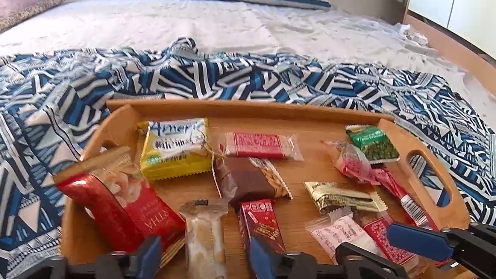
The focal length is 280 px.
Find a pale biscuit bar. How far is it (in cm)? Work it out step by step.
Location: (206, 247)
Endpoints: (185, 253), (224, 251)
Apparent size = sqrt((224 - 185)^2 + (253 - 251)^2) = 39 px
Actual size: about 2.4 cm
Distance = focal length * actual size / apparent size = 280 * 2.4 / 39 = 17.2 cm
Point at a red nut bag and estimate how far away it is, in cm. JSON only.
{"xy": [119, 206], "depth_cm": 16.5}
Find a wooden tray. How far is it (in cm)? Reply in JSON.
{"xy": [247, 110], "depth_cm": 31.4}
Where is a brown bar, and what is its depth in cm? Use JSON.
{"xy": [247, 180], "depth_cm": 22.1}
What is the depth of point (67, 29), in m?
0.673
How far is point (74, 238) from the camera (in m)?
0.163
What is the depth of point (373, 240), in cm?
19.5
